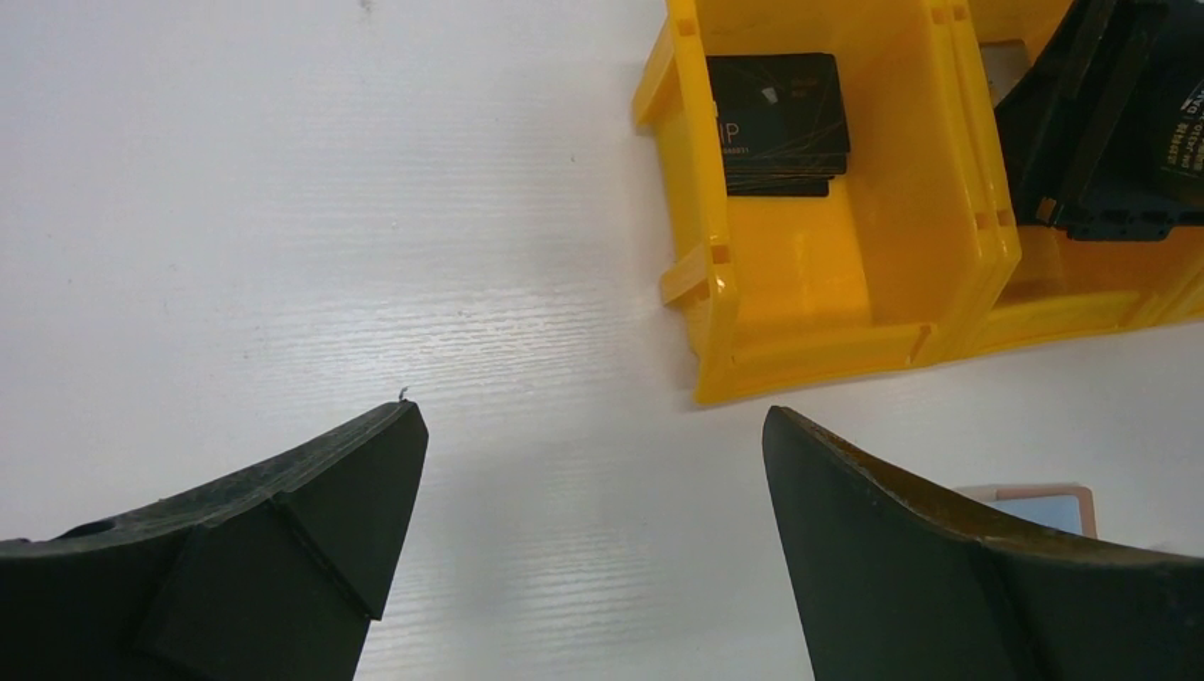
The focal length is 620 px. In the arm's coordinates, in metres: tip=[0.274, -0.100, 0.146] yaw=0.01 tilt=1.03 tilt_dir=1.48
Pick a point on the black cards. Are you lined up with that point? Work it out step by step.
Black cards: at (778, 114)
Where the gripper would land if lowered vertically: (556, 421)
Offset right in the picture ≈ 0.108 m
Offset up in the picture ≈ 0.153 m
Picture right, in the arm's axes = (cos(yaw), sin(yaw)) = (cos(0.01), sin(0.01)) = (1.000, 0.010)
Picture up, in the arm's axes = (-sin(yaw), cos(yaw)) = (-0.010, 1.000)
Move = offset right × picture right + offset up × picture up = 0.108 × (1.000, 0.010) + 0.153 × (-0.010, 1.000) = (0.106, 0.154) m
Target = tip + move = (0.274, -0.100) + (0.106, 0.154) = (0.380, 0.054) m
Length of the move = √(0.106² + 0.154²) = 0.187 m
Lined up (within 0.02 m)? 0.187 ≥ 0.02, so no
